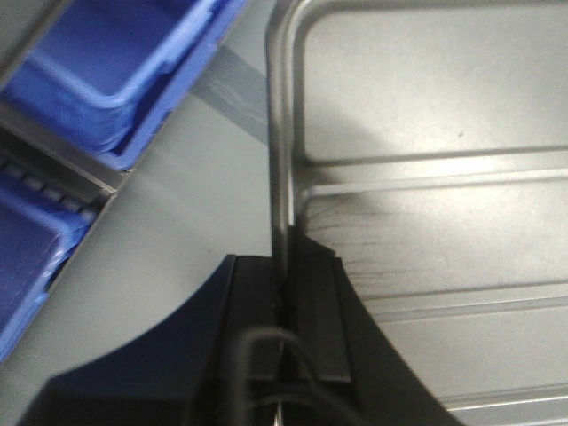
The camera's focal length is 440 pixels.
How far would I have to move to get from the tray at (425, 132) to the spot at (551, 91) in a straight line? Reply in plain English.

That's roughly 3.8cm.

How far does the spot at (475, 335) lie from the point of view of this shot? Reply in plain English.

The camera is 15.4cm from the spot at (475, 335).

Compute the depth of the tray at (425, 132) in camera coordinates. Reply in plain English.

Roughly 13.0cm from the viewpoint.

Distance from camera to the spot at (461, 263) minus distance to the spot at (201, 315): what is it? Reply in plain English.

6.4cm behind.

Measure the straight-line distance from the spot at (201, 315) to the spot at (454, 217). Reply in plain English.

Approximately 9.3cm.

Judging from the image, how far is the spot at (461, 210) from the spot at (461, 263)? Reply in plain English.

Looks like 1.8cm.

